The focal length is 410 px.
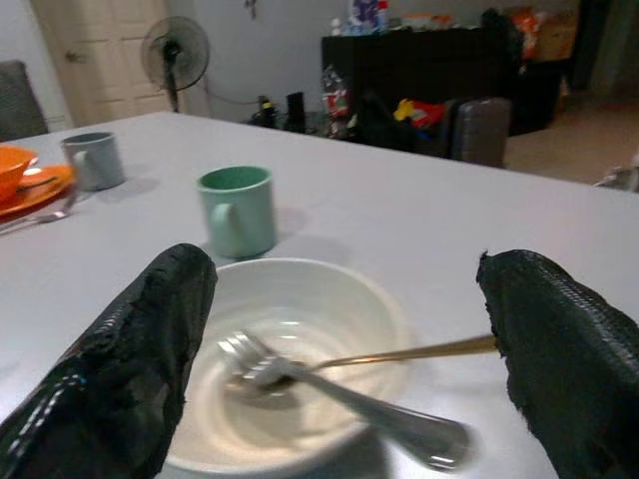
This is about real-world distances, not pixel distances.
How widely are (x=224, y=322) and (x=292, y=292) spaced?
0.166 ft

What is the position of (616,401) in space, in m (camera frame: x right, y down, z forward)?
(0.043, 0.024, 0.059)

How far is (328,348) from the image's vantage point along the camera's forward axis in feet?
0.894

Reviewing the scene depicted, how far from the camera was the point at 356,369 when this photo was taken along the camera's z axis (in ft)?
0.812

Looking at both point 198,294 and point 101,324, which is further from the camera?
point 198,294

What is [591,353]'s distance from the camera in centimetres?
6.3

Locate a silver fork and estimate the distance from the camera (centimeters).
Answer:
(251, 362), 26.4 centimeters

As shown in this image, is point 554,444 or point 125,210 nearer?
point 554,444

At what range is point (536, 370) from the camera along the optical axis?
7.7 centimetres

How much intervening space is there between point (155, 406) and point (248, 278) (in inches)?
8.57

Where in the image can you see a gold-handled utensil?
[419,352]

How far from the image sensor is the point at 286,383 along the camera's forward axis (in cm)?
25.8

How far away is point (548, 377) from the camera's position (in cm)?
7.4

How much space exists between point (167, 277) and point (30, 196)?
0.656 m

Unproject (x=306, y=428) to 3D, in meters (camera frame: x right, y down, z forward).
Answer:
(-0.008, 0.110, 0.232)

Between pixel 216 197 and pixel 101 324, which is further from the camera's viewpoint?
pixel 216 197

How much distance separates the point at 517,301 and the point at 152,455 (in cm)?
7.4

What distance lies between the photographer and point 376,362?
0.760ft

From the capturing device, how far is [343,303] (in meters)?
0.276
